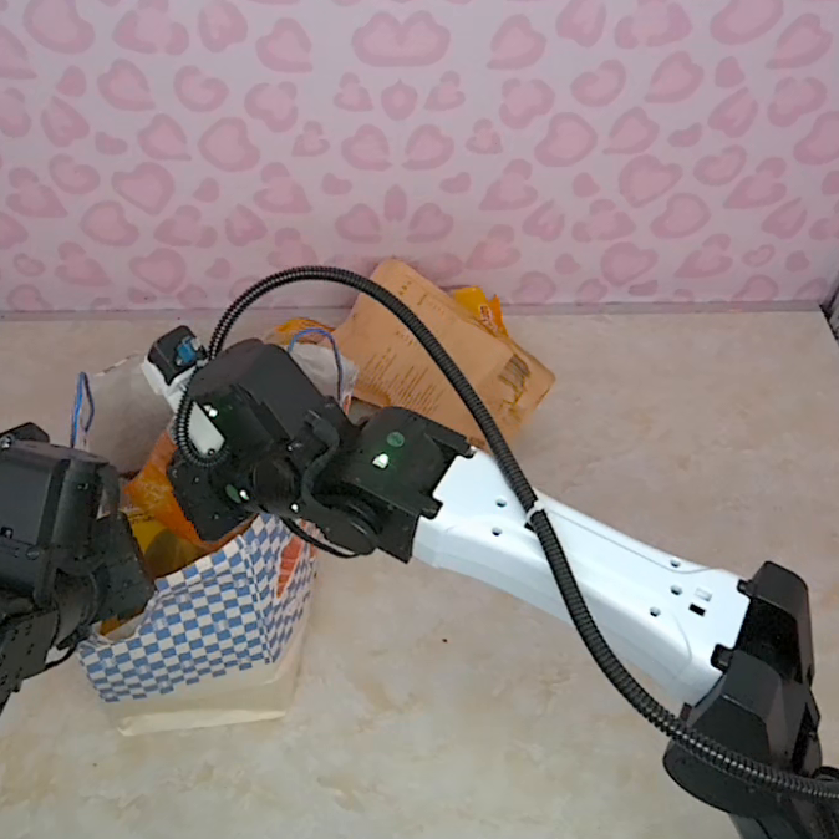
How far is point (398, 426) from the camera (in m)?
0.564
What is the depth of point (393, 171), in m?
1.104
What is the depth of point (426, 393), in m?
1.066
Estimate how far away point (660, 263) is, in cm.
121.4
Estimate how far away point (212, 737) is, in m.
0.879
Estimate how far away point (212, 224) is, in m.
1.153
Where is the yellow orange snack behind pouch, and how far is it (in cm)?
(472, 295), 118.4 cm
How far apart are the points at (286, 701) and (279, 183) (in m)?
0.587
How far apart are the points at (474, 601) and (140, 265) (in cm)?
59.9
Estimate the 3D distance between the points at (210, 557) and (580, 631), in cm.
31.9
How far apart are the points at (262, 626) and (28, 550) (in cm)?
30.6
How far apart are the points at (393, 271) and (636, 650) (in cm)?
67.7
